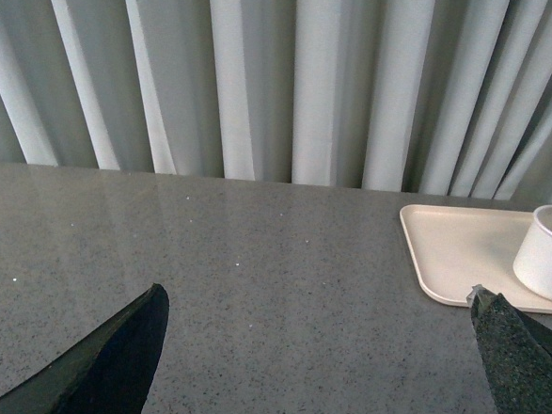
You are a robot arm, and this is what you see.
Tell me which of the point at (344, 406) and the point at (65, 151) sits nearer to the lens.
Answer:
point at (344, 406)
What distance is the point at (291, 368) from the camera at? Report lengths in inches. Digits only.
Answer:
13.7
What depth does the camera see the point at (244, 158) at? Report lengths in inches. Digits only.
Answer:
26.8
How far away does the point at (322, 298) sit from the point where this was shot? Report lengths in inches. Digits only.
Answer:
16.9
How far away does the point at (135, 274) sit from the point where this was shot? Report lengths in inches. Digits only.
Answer:
18.4
Estimate the distance from the camera to the point at (433, 243). Report lengths in inches. Digits only.
Answer:
20.9
How far off is the point at (244, 158) from the point at (65, 151)? Report lengths in inches. Digits only.
Answer:
14.9
